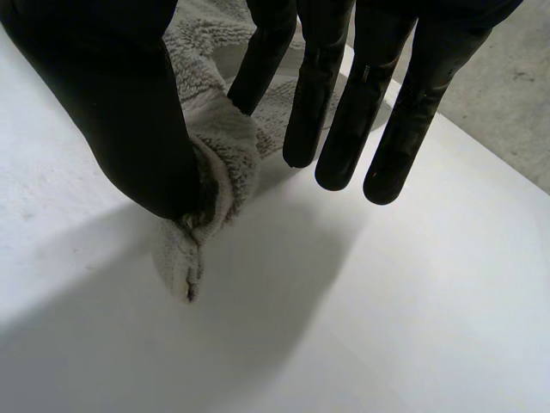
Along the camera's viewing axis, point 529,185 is 20.3 inches out.
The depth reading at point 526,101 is 20.2 inches.
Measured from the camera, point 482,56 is 20.4 inches away.
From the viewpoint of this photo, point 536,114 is 20.2 inches away.
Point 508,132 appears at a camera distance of 21.2 inches.
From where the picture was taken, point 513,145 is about 21.4 inches away.
